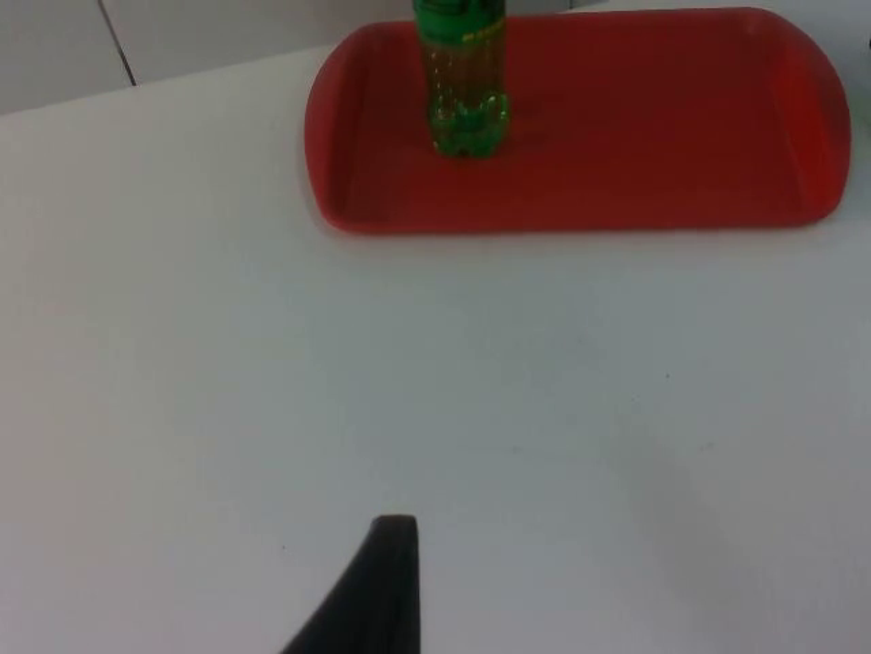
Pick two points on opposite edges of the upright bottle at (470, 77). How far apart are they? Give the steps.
Physical size ~ 5.4 cm
Edge pixels: (426, 79), (504, 76)
Size in pixels = sqrt((504 - 426)**2 + (79 - 76)**2) = 78 px
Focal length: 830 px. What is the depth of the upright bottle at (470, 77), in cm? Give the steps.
Distance = focal length * physical size / size in pixels = 830 * 5.4 / 78 = 57.5 cm
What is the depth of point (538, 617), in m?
0.399
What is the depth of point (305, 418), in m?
0.482
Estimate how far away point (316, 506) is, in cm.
44.6
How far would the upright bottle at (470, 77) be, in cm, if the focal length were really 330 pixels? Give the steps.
Distance = focal length * physical size / size in pixels = 330 * 5.4 / 78 = 22.8 cm
